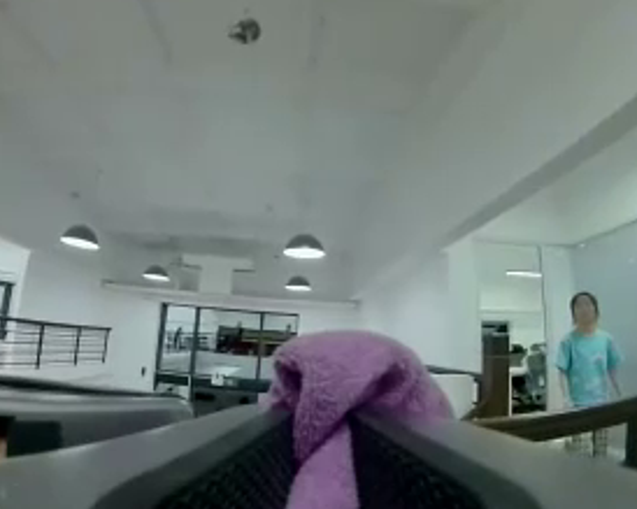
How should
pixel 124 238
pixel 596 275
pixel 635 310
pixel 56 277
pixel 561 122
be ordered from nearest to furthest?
1. pixel 561 122
2. pixel 635 310
3. pixel 596 275
4. pixel 56 277
5. pixel 124 238

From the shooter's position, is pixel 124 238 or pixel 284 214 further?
pixel 124 238

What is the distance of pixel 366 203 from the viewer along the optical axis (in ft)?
18.057

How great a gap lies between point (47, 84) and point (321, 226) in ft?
15.810

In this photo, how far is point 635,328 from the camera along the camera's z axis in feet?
8.589

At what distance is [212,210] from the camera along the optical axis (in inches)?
238.14

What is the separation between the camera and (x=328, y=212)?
590.7 centimetres

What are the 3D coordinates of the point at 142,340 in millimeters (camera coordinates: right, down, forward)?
(-4141, 2070, 7743)

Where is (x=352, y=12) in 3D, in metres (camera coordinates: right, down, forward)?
(0.258, -1.883, 2.368)

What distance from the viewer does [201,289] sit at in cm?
659.1

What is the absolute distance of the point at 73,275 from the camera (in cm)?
621.4

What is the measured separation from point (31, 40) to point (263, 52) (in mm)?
2323

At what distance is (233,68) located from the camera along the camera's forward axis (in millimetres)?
3022

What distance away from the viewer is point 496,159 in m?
2.075

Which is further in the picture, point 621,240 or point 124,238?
point 124,238

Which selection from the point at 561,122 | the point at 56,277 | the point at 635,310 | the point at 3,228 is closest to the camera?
the point at 561,122

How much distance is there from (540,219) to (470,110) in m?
1.973

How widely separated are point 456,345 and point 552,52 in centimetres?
265.8

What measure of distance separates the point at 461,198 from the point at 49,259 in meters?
6.614

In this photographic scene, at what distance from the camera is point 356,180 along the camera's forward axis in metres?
4.866

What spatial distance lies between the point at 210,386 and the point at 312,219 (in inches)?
190.04

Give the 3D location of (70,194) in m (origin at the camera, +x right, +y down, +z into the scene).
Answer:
(-4.433, -1.024, 5.468)
